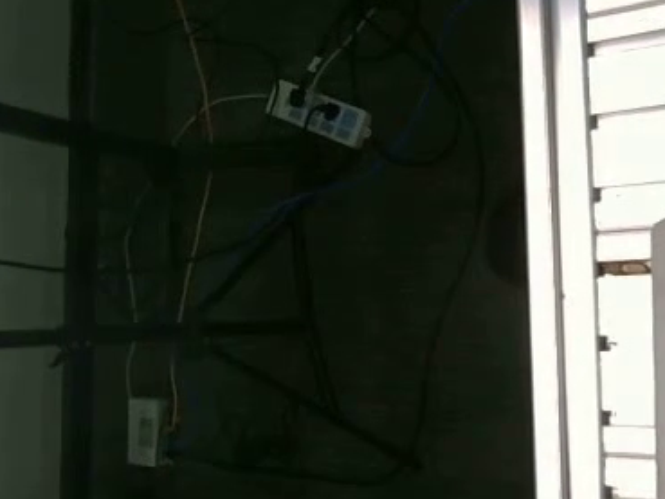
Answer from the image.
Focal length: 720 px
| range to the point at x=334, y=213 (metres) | 1.3 |
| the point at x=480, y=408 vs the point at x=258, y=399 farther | point at x=258, y=399 |
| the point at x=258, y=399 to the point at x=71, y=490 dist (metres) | 0.5 |
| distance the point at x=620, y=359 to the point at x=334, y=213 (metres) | 1.0 |
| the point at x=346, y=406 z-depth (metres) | 1.3 |
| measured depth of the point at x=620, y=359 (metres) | 0.3 |
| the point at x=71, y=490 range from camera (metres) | 1.5 |
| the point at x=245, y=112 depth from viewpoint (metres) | 1.4 |
